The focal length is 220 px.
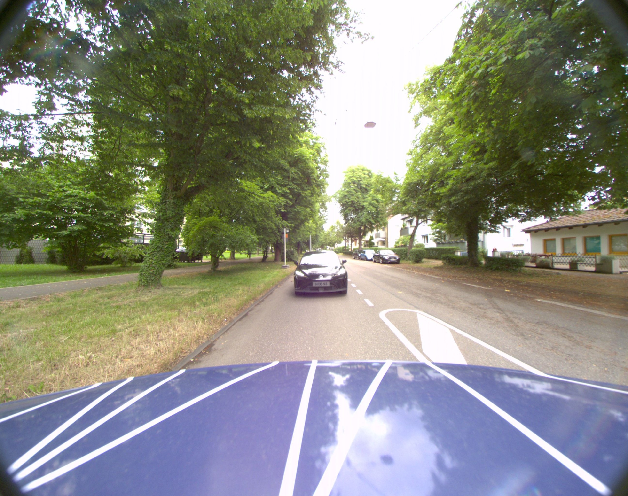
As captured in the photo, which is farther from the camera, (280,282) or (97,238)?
(97,238)

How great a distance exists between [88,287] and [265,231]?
8.78 meters

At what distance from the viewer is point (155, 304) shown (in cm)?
576

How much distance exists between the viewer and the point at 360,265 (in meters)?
20.3

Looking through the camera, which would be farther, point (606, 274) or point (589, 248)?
point (589, 248)

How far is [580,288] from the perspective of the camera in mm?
8401

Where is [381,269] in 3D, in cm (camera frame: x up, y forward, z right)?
(-144, 1647, 497)

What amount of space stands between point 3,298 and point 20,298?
1.67 feet

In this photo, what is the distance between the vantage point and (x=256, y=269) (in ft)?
52.6

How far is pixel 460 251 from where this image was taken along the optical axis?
68.8ft

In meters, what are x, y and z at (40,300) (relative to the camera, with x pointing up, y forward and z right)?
(-1.42, 6.31, -7.87)

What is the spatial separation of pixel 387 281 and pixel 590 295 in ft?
21.3

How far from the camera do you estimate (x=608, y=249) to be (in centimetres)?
1295

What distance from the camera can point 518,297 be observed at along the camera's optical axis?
7082 millimetres

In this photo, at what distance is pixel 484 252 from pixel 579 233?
282 inches

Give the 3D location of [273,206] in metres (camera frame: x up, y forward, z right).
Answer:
(2.96, 14.99, -2.82)

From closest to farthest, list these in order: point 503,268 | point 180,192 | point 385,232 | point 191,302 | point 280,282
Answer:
point 180,192 < point 191,302 < point 280,282 < point 503,268 < point 385,232

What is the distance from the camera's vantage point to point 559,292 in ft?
25.6

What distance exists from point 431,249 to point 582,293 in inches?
728

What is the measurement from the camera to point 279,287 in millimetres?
10079

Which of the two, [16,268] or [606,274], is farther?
[16,268]

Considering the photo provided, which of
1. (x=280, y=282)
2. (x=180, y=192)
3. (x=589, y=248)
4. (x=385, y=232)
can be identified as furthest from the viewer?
(x=385, y=232)

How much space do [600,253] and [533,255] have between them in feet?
10.3
